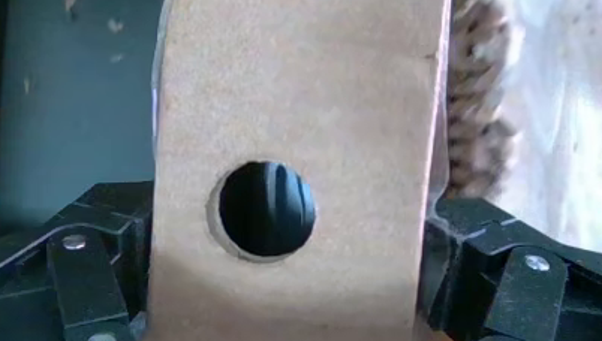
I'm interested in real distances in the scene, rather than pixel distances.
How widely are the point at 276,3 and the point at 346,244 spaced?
0.047 meters

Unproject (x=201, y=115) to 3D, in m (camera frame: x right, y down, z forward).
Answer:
(-0.019, -0.010, 0.120)

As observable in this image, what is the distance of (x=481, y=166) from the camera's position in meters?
0.210

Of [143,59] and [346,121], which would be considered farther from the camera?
[143,59]

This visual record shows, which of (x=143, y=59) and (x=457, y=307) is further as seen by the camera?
(x=143, y=59)

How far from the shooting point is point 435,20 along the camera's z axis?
0.120 metres

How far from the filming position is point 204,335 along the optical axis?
0.413 ft

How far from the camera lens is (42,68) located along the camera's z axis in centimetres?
41.4

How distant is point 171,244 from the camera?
123 mm

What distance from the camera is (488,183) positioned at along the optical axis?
0.208m

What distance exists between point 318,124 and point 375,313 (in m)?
0.037

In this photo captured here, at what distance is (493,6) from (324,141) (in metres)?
0.110

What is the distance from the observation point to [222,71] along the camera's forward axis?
0.119 m

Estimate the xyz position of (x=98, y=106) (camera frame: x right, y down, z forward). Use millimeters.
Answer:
(-135, -42, 420)

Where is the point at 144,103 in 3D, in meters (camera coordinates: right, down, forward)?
(-0.104, -0.044, 0.424)

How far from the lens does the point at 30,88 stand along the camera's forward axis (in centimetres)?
41.4

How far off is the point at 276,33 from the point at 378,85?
0.82 inches

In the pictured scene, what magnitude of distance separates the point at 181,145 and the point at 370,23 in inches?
1.62

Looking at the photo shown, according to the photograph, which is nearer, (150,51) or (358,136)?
(358,136)

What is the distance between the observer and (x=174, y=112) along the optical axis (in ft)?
0.393

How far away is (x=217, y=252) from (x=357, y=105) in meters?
0.038
